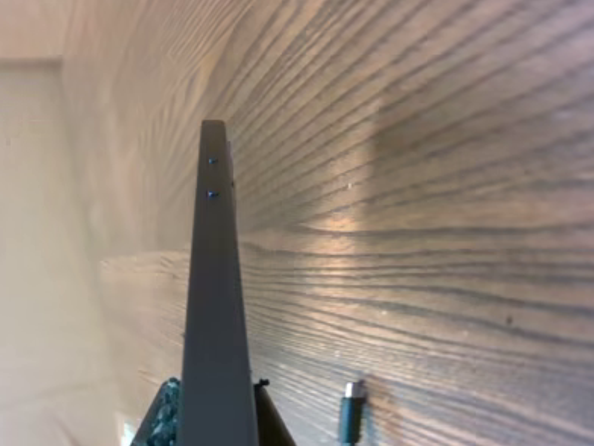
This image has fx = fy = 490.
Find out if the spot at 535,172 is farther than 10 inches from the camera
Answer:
no
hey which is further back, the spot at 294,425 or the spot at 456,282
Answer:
the spot at 294,425
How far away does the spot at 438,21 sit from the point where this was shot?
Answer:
6.8 inches
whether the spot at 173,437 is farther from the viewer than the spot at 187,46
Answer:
no
